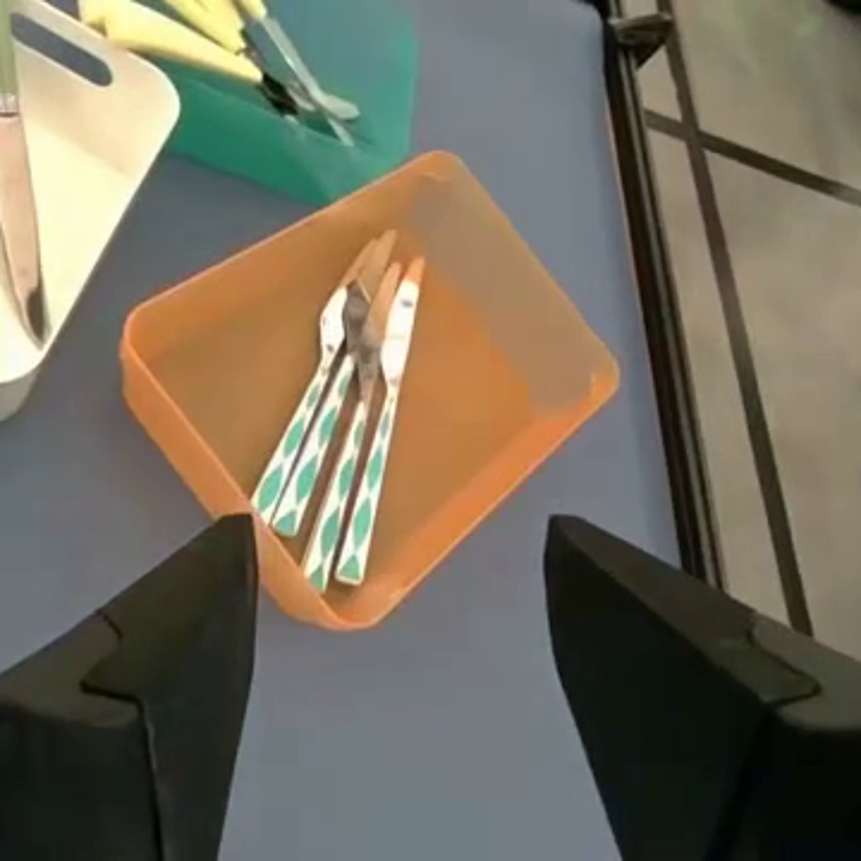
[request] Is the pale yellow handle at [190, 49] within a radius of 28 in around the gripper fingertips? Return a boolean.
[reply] true
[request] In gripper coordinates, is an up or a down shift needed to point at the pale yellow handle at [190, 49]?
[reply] up
